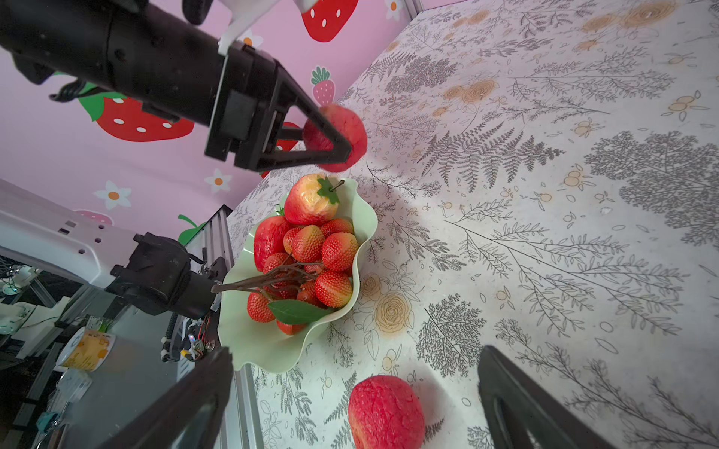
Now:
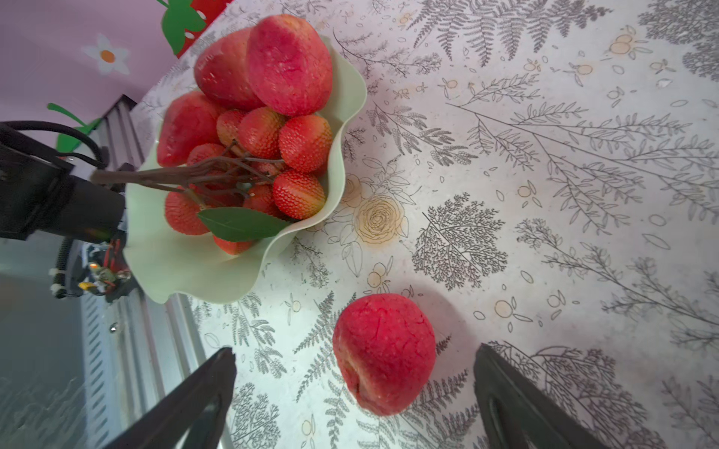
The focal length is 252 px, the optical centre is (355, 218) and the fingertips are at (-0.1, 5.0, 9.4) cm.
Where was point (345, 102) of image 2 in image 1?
[366, 225]
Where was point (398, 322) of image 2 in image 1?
[389, 398]
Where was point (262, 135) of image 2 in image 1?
[311, 248]
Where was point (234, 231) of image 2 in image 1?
[290, 317]
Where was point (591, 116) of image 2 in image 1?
[551, 235]
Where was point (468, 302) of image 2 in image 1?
[458, 389]
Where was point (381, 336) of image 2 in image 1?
[376, 408]
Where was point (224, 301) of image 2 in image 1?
[277, 372]
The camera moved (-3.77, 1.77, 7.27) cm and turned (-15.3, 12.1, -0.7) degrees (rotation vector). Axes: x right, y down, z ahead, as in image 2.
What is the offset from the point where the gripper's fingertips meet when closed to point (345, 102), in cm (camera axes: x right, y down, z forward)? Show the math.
Match in image 1: (366, 225)
Lens distortion: small, but non-square pixels can throw off triangulation
Estimated depth ≈ 18.8 cm
Right of the camera ≈ -0.7 cm
Down from the camera ≈ -8.1 cm
From the fingertips = (right, down, depth) − fingertips = (-0.7, -8.1, 18.8) − (-0.1, 5.0, 9.4) = (-0.6, -13.1, 9.4) cm
Between the fingers? no
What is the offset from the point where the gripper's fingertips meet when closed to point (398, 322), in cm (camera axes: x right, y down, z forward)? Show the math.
Match in image 1: (389, 398)
Lens distortion: small
Without the rotation = (389, 398) rotated by (15.3, -12.1, 0.7) degrees = (333, 310)
Disparity in x = 333 − 398 = -65 px
Pixels from centre = 333 − 355 = -22 px
Depth = (focal length × move right − pixels from centre × move ahead) / disparity = (252 × (-3.77) − (-22) × 7.27) / (-65) = (-950.04 − (-159.94)) / (-65) = -790.1 / (-65) = 12.2 cm
Right of the camera ≈ 2.1 cm
Down from the camera ≈ 4.8 cm
From the fingertips = (right, down, depth) − fingertips = (2.1, 4.8, 12.2) − (-0.1, 5.0, 9.4) = (2.2, -0.2, 2.8) cm
Between the fingers? no
